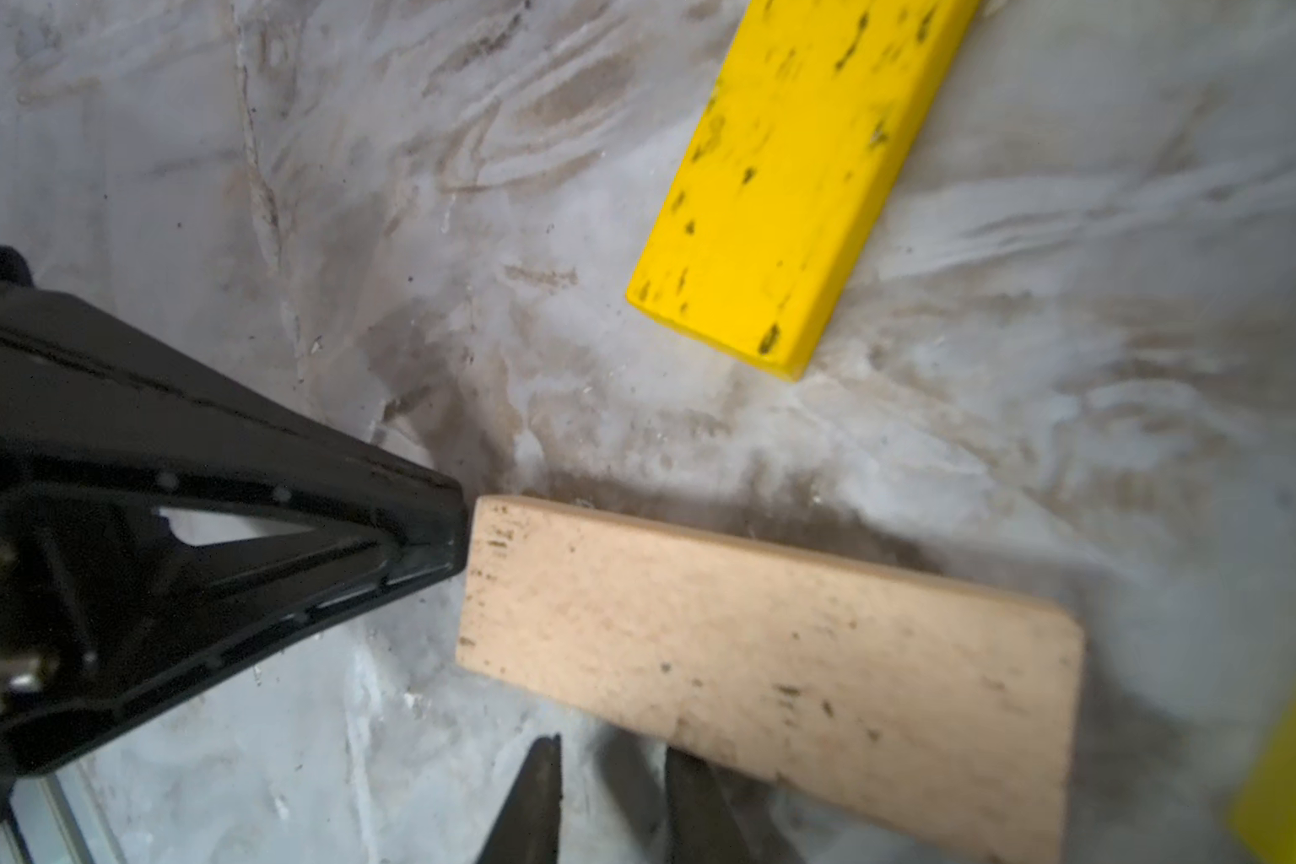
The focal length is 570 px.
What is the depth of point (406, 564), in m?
0.109
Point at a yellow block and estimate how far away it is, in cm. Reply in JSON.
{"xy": [860, 13], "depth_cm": 8.0}
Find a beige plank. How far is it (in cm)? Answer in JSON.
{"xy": [882, 688], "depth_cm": 7.2}
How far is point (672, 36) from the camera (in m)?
0.110
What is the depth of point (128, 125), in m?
0.203
